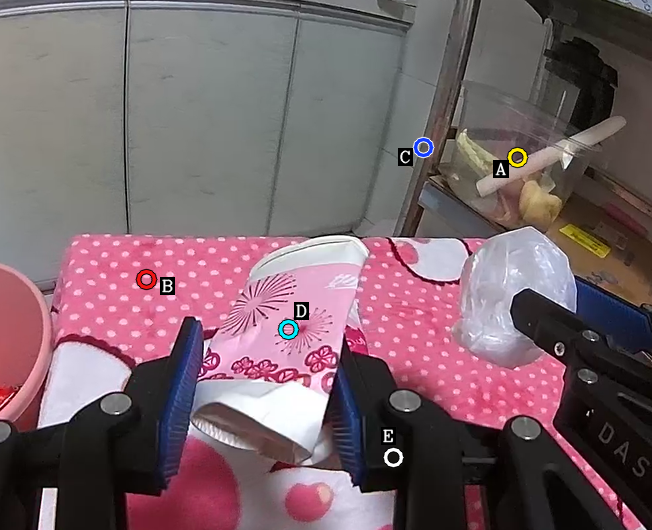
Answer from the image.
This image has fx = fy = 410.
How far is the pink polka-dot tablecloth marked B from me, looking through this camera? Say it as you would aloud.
fourteen inches
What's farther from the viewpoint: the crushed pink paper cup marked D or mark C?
mark C
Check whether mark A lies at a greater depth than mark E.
yes
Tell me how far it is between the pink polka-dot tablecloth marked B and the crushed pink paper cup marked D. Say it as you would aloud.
eleven inches
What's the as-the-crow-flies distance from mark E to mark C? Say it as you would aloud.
twenty-four inches
